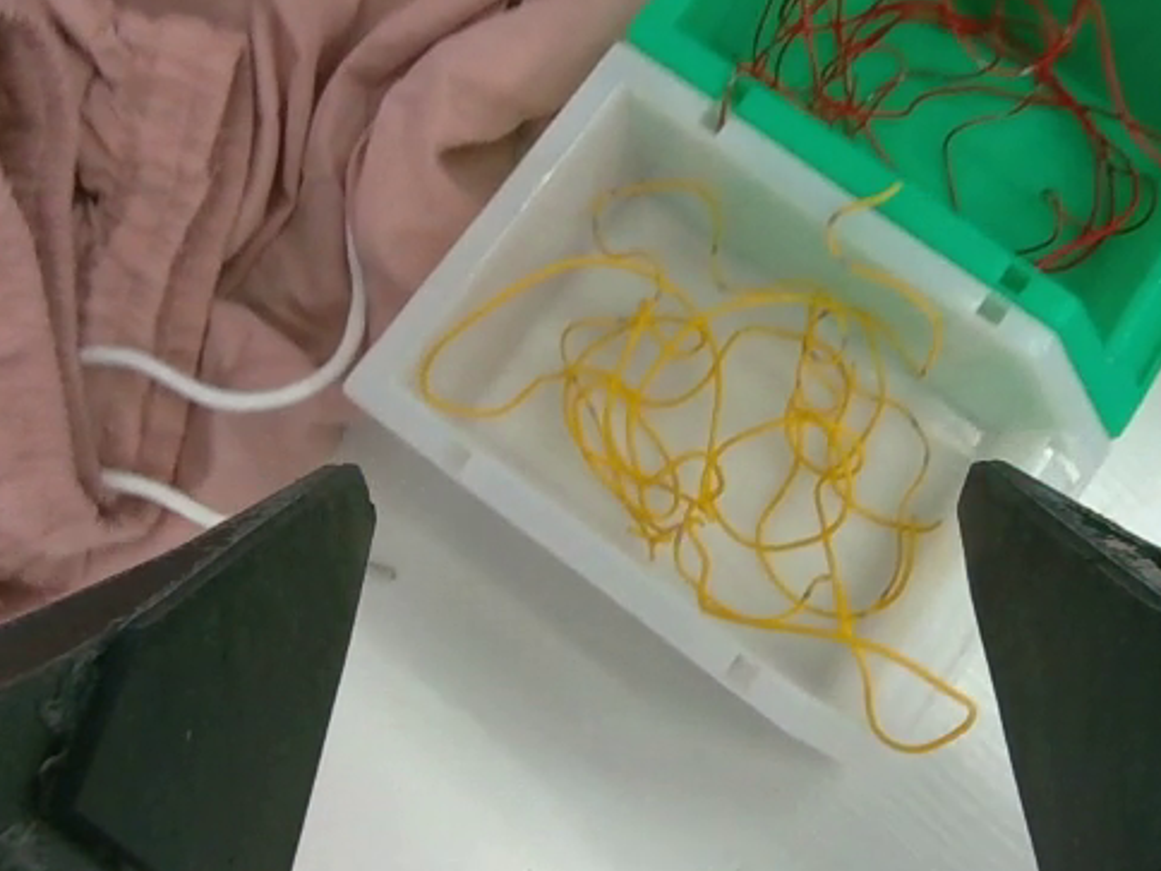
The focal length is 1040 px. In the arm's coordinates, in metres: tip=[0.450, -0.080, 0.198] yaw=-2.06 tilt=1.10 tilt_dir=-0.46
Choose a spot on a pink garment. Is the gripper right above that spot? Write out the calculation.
Pink garment: pixel (231, 3)
Where the gripper would land: (696, 536)
Offset right in the image: about -0.133 m
Offset up in the image: about 0.152 m
Image right, in the arm's axes = (cos(yaw), sin(yaw)) = (cos(-2.06), sin(-2.06)) = (-0.470, -0.883)
Image up, in the arm's axes = (-sin(yaw), cos(yaw)) = (0.883, -0.470)
Move = offset right * image right + offset up * image up = -0.133 * (-0.470, -0.883) + 0.152 * (0.883, -0.470) = (0.197, 0.046) m
New position = tip + move = (0.450, -0.080) + (0.197, 0.046) = (0.647, -0.034) m
Length of the move = sqrt(0.197^2 + 0.046^2) = 0.202 m
Lined up (within 0.02 m)? 0.202 >= 0.02, so no
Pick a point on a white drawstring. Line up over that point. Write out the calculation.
White drawstring: pixel (97, 356)
Where the gripper would land: (696, 536)
Offset right in the image: about -0.166 m
Offset up in the image: about 0.049 m
Image right, in the arm's axes = (cos(yaw), sin(yaw)) = (cos(-2.06), sin(-2.06)) = (-0.470, -0.883)
Image up, in the arm's axes = (-sin(yaw), cos(yaw)) = (0.883, -0.470)
Move = offset right * image right + offset up * image up = -0.166 * (-0.470, -0.883) + 0.049 * (0.883, -0.470) = (0.121, 0.124) m
New position = tip + move = (0.450, -0.080) + (0.121, 0.124) = (0.571, 0.044) m
Length of the move = sqrt(0.121^2 + 0.124^2) = 0.173 m
Already lined up (within 0.02 m)? 0.173 >= 0.02, so no
